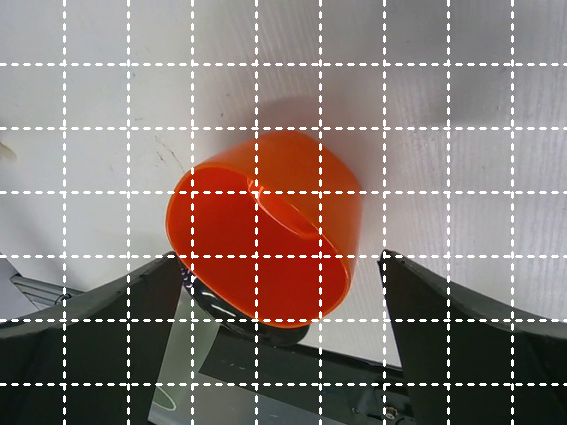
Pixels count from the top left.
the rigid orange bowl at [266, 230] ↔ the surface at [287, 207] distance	0.024 m
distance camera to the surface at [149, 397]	0.114 m
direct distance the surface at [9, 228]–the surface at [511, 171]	0.717 m
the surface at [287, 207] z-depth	0.260 m
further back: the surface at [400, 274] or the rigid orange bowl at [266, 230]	the rigid orange bowl at [266, 230]
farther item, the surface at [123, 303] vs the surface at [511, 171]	the surface at [511, 171]
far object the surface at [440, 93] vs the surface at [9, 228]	the surface at [9, 228]
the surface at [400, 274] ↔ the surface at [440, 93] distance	0.101 m
